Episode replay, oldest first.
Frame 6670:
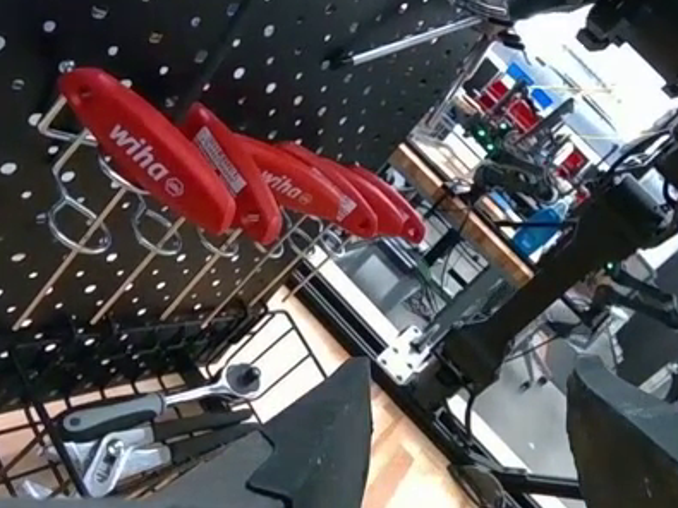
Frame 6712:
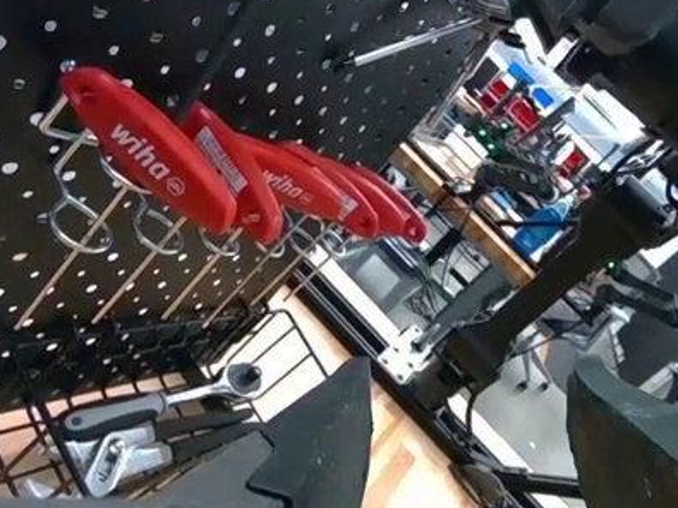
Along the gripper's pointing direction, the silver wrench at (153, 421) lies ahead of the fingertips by 26.3 centimetres.
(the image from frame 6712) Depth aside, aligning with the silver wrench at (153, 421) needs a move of 21.5 centimetres to the left and 18.2 centimetres down.
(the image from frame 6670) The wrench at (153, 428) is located 38.3 centimetres from the end effector's fingertips.
